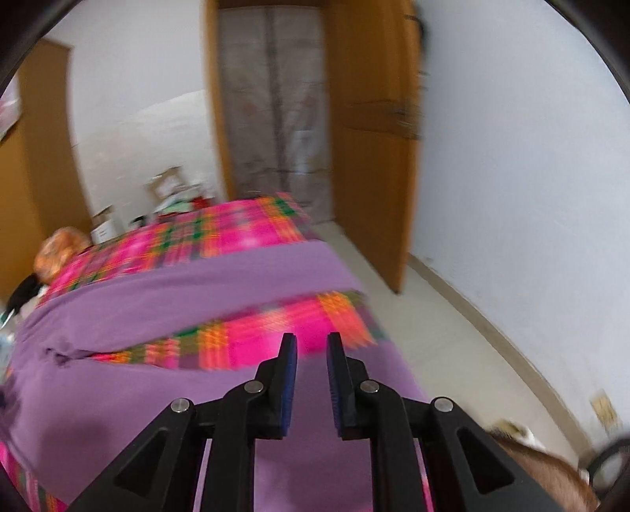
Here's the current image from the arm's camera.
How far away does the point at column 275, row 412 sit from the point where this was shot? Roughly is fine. Close to 3 inches.
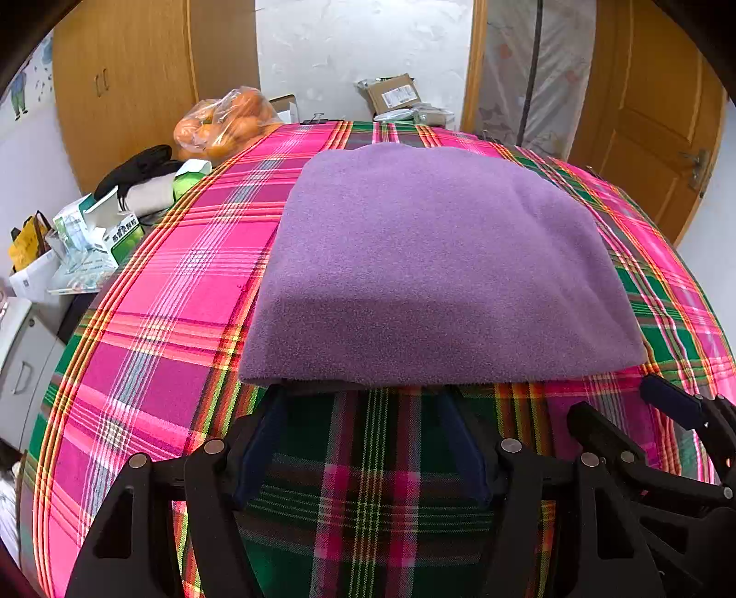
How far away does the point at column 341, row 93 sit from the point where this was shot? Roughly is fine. Close to 39 inches.
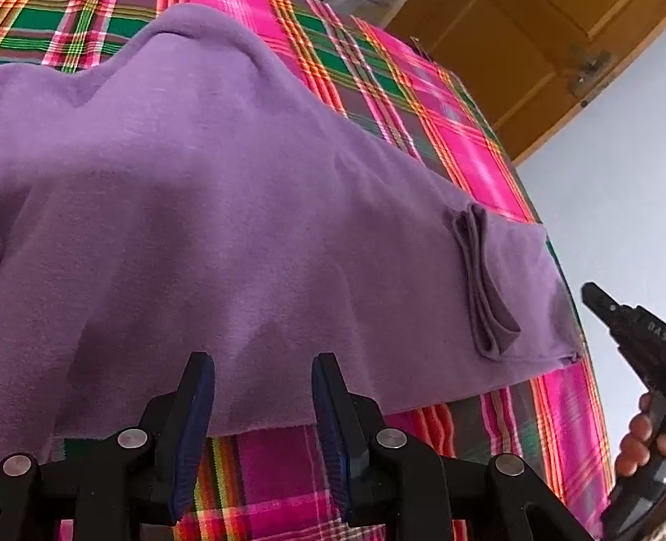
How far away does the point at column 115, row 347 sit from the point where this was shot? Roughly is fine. Close to 5 inches.
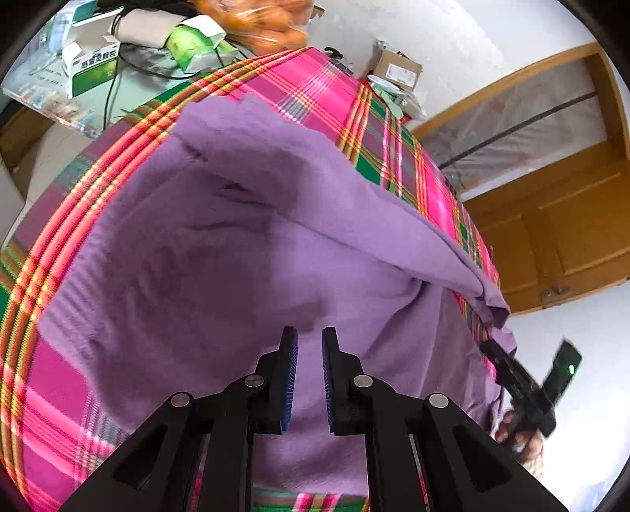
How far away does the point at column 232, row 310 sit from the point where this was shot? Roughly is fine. Close to 5 inches.
